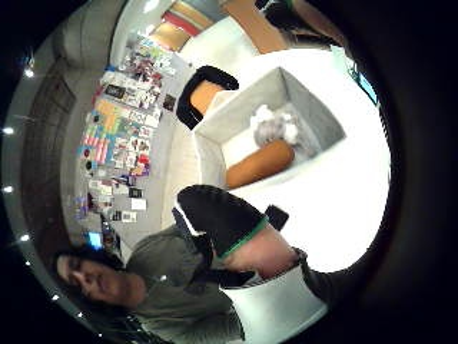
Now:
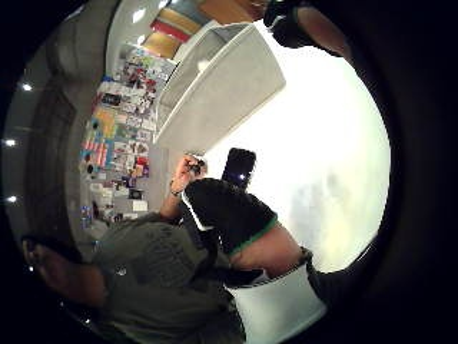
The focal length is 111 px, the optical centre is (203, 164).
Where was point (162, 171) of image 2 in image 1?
[162, 170]
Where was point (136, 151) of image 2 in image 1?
[138, 148]
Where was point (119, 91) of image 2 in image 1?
[124, 82]
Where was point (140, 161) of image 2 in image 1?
[142, 159]
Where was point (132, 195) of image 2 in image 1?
[132, 194]
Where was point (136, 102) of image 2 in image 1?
[141, 96]
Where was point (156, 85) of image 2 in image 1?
[163, 79]
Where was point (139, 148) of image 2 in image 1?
[141, 145]
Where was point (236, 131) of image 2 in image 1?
[283, 182]
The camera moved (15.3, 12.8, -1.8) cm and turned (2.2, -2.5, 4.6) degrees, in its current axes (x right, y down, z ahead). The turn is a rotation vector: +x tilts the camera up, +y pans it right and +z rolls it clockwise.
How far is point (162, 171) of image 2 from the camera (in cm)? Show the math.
In image 1: (162, 170)
Lens distortion: small
With the camera's turn undone = (162, 170) rotated by (-2.2, 2.5, -4.6) degrees = (168, 177)
Disparity in x = 168 - 162 = 6 px, too small to triangulate
Depth by eye: about 231.0 cm
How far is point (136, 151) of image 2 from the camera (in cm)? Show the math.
In image 1: (138, 148)
Lens distortion: too large to triangulate
Depth by eye: about 194.0 cm
